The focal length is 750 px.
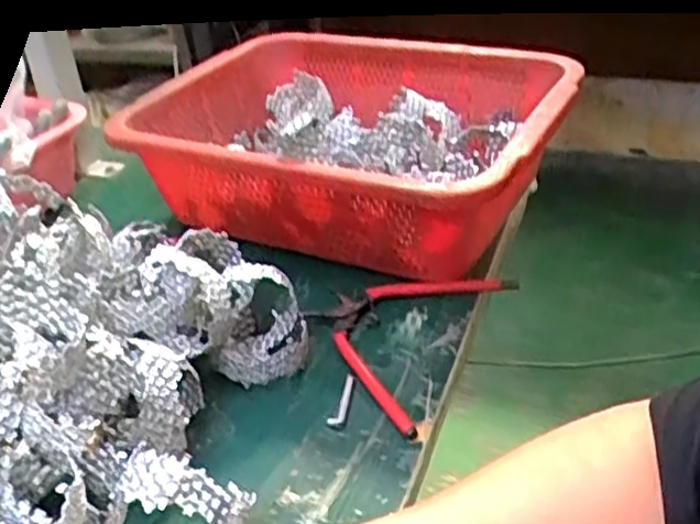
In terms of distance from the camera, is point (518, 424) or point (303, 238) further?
point (518, 424)

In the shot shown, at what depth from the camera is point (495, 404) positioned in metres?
1.369

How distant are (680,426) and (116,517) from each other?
25.8 cm

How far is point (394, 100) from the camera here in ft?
2.087

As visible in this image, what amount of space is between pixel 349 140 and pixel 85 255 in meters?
0.199

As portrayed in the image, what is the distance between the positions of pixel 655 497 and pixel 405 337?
0.209 meters

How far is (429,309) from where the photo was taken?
51.7 cm

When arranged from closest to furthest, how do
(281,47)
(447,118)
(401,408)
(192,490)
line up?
(192,490), (401,408), (447,118), (281,47)

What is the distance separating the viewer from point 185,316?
445 mm

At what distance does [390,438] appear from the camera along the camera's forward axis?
427 mm

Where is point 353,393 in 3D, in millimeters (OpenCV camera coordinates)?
(2, 80, 455)

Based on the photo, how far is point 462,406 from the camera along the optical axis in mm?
1325

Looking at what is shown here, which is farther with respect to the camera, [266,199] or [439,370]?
[266,199]

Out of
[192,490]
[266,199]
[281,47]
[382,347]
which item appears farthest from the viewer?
[281,47]

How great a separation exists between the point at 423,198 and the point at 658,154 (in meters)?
1.510

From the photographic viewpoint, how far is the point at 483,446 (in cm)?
124.8

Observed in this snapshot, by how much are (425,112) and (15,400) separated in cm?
39.4

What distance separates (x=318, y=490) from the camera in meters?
0.403

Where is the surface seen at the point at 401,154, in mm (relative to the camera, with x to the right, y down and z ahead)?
(36, -76, 531)

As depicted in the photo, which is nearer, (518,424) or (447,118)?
(447,118)

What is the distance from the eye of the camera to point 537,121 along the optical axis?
50.9cm

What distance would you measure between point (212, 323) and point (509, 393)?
1.012m

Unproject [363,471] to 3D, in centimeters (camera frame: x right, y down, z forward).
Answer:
(0.8, 11.5, 41.0)
